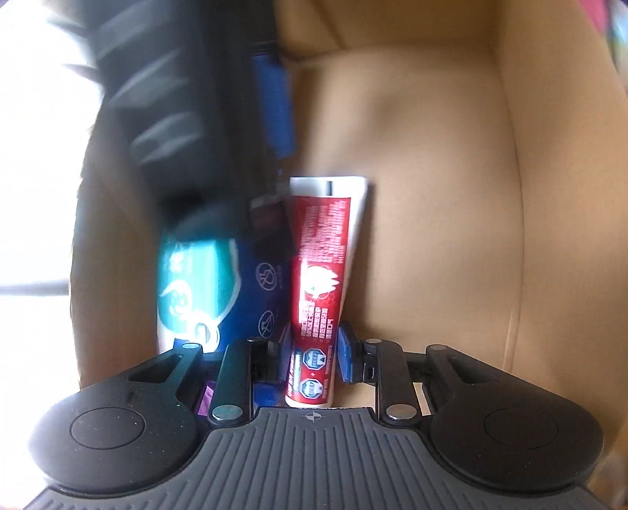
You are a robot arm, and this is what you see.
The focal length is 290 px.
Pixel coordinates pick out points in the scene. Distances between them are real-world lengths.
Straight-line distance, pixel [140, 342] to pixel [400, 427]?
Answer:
17.2cm
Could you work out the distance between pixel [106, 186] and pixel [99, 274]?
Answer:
5.1cm
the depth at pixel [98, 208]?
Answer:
13.4cm
